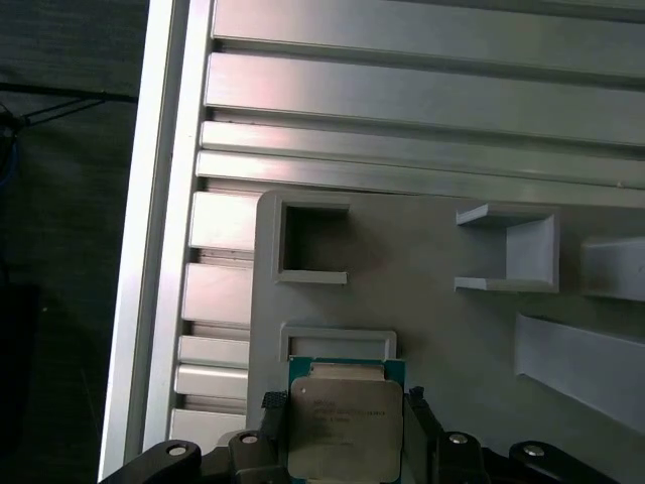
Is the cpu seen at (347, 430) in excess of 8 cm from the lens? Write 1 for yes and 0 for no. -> 1
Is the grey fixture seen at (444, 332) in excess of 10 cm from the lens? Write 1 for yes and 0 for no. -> 1
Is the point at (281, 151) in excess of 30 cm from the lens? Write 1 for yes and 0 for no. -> 0
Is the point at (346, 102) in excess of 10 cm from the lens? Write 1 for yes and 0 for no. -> 1
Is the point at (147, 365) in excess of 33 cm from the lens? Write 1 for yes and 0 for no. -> 0
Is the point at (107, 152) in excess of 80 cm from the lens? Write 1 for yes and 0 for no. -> 1
